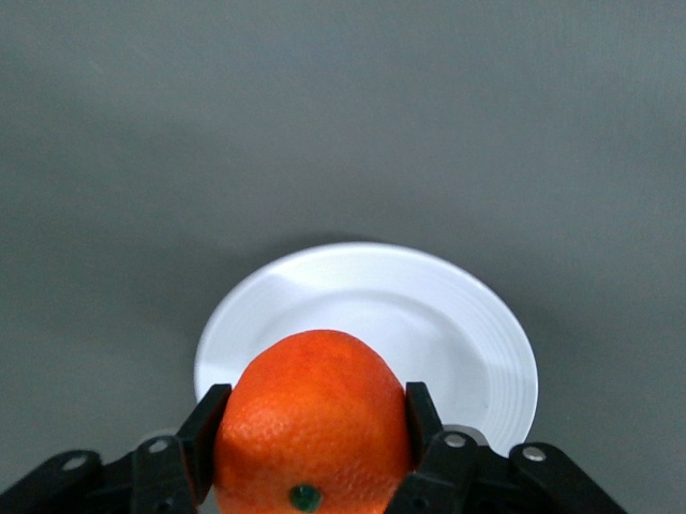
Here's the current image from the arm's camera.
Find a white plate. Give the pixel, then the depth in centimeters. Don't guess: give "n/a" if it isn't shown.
(472, 342), 26.2 centimeters
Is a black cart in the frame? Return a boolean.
False
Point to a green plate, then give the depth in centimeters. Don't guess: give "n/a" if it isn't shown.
n/a
